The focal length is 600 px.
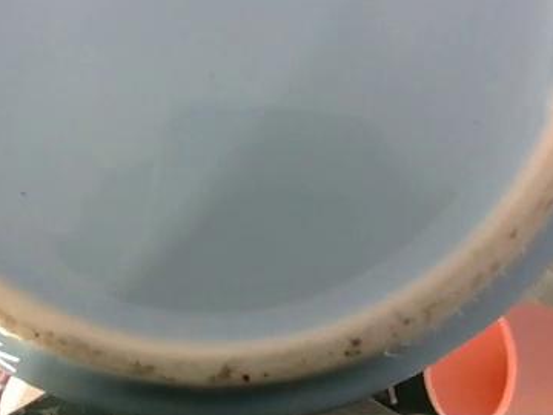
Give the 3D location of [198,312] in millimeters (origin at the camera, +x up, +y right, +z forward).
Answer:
(-13, -10, 73)

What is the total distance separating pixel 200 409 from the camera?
74 millimetres

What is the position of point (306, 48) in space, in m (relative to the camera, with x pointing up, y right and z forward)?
(0.020, 0.004, 0.076)

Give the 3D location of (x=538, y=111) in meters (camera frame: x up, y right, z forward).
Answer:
(0.012, 0.032, 0.079)

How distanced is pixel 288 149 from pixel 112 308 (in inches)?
1.14

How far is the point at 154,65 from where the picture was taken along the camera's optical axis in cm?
7.4

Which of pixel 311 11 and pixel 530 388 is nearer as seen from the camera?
pixel 311 11

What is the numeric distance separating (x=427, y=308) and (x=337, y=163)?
2.1 cm

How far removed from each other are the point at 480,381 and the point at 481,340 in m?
0.03

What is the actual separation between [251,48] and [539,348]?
0.34 metres

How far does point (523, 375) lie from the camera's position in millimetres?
345

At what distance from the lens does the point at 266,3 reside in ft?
0.25

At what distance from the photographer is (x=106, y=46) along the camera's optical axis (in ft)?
0.24

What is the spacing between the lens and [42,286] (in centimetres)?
6.9

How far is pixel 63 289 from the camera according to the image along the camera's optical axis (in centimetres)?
6.9

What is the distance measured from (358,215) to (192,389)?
3.0 cm

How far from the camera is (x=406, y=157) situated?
7.8 centimetres

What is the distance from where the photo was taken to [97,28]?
0.240 feet

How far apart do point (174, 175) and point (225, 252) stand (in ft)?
0.04
